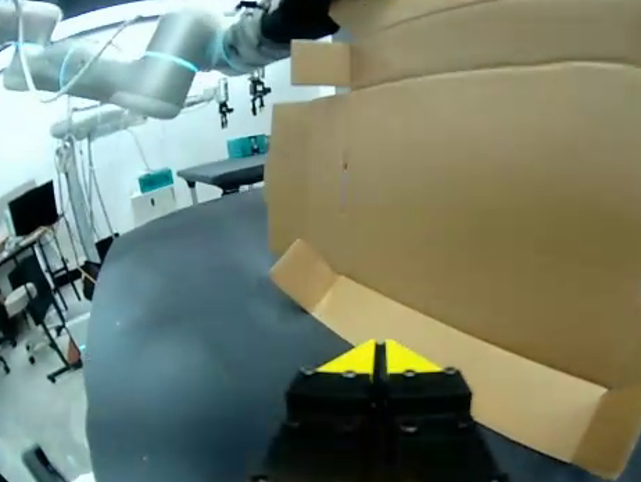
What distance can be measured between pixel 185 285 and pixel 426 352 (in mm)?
240

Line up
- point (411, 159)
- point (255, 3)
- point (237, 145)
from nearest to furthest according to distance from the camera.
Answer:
point (411, 159) → point (255, 3) → point (237, 145)

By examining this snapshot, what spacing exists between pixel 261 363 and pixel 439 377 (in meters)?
0.12

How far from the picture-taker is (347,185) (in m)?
0.20

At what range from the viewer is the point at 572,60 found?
6.4 cm

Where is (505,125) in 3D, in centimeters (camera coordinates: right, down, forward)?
(7.7, -5.0, 9.8)

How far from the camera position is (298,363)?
16.6cm

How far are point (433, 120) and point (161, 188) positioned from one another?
2703 millimetres

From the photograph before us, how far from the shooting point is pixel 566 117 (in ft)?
0.24

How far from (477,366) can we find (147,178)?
2.78 meters

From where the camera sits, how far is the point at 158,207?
2.35 meters

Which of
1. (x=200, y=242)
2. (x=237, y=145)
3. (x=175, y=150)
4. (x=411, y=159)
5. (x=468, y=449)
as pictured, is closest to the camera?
(x=468, y=449)

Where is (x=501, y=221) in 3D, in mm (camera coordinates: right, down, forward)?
(80, -8, 111)

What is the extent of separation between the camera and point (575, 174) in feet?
0.25

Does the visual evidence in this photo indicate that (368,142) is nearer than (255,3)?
Yes

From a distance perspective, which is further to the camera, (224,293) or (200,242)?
(200,242)

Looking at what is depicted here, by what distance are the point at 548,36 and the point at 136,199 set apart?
278.9 centimetres

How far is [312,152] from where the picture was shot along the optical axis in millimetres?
221

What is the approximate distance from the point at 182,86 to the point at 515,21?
387 millimetres

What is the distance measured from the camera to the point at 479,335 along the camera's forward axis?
5.23 inches

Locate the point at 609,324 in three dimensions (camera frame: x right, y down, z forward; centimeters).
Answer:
(11.6, 3.7, 7.1)

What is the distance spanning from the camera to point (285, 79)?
9.864 feet

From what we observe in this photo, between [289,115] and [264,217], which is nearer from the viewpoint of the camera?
[289,115]
